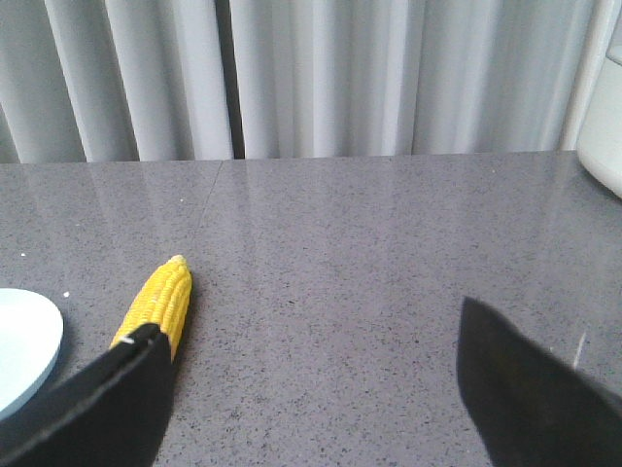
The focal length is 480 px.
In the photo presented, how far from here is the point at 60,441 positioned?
6.9cm

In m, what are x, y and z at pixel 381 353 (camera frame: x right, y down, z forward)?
(0.063, 0.114, 0.416)

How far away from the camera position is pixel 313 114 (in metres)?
0.759

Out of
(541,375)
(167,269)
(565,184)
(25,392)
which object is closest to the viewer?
(541,375)

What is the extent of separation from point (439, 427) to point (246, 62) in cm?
56.1

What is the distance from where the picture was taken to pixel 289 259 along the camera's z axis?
21.23 inches

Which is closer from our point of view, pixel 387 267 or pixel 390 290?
pixel 390 290

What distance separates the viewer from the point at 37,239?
58.4 centimetres

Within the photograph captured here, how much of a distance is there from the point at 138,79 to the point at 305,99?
10.00 inches

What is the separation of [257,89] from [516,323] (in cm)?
49.6

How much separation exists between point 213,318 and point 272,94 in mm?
414

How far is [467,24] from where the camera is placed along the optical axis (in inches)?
27.32

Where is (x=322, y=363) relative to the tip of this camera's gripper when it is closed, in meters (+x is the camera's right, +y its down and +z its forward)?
(0.009, 0.088, 0.291)

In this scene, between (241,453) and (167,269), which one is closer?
(241,453)

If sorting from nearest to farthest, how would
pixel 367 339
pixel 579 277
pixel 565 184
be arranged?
1. pixel 367 339
2. pixel 579 277
3. pixel 565 184

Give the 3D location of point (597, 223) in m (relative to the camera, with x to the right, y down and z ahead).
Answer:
(0.354, 0.001, 0.591)

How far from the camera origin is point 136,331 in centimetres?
10.7

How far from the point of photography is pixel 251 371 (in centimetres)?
40.2

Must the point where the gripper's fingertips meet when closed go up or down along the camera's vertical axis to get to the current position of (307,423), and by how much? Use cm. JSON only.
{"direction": "down", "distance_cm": 11.8}

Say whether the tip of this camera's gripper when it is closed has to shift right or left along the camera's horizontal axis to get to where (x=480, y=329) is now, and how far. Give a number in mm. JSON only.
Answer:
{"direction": "right", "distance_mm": 34}

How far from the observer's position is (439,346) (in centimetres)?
42.1

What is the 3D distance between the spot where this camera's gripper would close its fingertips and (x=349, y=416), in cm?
27.2

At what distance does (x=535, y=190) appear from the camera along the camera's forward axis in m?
0.668

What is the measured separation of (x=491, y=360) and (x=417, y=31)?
2.231ft

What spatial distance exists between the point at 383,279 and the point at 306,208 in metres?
0.176

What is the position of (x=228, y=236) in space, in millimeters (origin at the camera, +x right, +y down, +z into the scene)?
(-97, 18, 582)

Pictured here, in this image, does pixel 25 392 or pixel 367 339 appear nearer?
pixel 25 392
